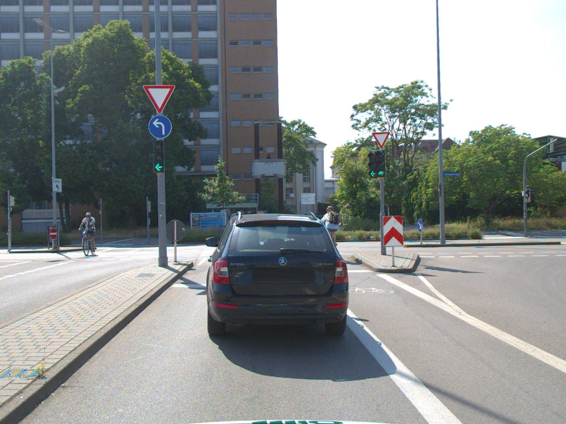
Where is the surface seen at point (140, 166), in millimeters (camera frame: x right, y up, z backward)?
(-13359, 4068, -53369)

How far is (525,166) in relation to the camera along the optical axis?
140 ft

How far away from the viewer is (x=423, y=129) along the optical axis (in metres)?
67.7

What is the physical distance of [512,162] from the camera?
43273 millimetres

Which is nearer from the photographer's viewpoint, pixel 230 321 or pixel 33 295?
pixel 230 321

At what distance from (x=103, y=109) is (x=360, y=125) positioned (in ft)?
110

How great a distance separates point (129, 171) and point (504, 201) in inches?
1400

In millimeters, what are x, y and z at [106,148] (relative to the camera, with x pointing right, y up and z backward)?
(-16227, 5603, -52115)

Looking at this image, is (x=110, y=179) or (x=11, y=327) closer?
(x=11, y=327)

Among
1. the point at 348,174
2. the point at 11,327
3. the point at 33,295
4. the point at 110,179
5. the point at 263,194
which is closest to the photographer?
the point at 11,327

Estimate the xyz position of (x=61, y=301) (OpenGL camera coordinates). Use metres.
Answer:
(-3.49, -1.35, -8.91)

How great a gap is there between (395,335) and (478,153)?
134 ft

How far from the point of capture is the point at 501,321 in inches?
324

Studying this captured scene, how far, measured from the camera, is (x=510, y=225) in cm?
4734

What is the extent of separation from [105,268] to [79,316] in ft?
28.9

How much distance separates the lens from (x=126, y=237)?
50965 millimetres

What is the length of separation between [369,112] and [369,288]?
63.4 meters

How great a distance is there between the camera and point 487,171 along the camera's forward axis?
1714 inches

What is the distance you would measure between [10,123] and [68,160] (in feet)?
21.3

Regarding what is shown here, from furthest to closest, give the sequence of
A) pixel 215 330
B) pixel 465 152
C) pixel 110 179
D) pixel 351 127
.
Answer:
pixel 351 127 > pixel 110 179 > pixel 465 152 > pixel 215 330

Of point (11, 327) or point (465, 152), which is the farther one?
point (465, 152)

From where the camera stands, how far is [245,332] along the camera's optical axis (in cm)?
634

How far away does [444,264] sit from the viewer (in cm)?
1638
